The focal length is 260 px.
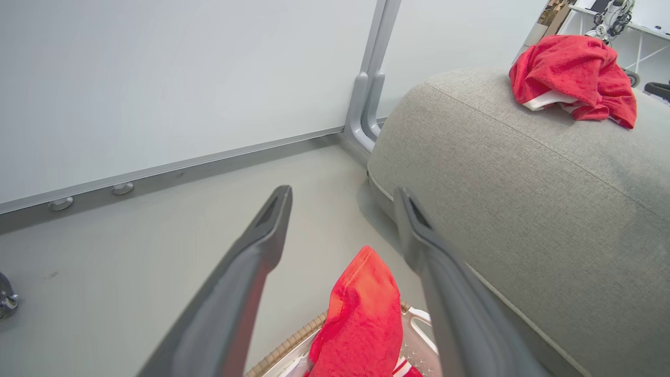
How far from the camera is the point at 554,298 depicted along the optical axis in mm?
326

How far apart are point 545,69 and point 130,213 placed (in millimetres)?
647

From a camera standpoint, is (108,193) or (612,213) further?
(108,193)

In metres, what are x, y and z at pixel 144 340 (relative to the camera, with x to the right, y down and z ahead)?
(-0.229, 0.192, 0.297)

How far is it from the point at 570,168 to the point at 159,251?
0.56 metres

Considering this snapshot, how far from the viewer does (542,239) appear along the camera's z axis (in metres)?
0.32

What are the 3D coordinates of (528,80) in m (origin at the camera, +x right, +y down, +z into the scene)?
(0.266, -0.138, 0.346)

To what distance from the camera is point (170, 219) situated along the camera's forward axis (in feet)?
1.38

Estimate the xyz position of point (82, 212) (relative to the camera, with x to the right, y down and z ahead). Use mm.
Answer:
(-386, 48, 378)

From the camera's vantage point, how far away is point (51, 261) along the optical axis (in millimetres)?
318

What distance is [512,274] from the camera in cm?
36.2

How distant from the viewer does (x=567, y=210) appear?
11.76 inches

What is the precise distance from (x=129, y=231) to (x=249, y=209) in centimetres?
18.7

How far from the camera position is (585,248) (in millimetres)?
291

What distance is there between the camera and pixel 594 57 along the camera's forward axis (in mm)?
322

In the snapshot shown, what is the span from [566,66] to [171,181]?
2.130 ft

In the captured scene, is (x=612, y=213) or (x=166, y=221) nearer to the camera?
(x=612, y=213)

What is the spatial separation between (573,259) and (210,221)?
52.6 centimetres

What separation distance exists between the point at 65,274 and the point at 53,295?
28 mm

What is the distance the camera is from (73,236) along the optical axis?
0.35m

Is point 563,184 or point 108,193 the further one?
point 108,193
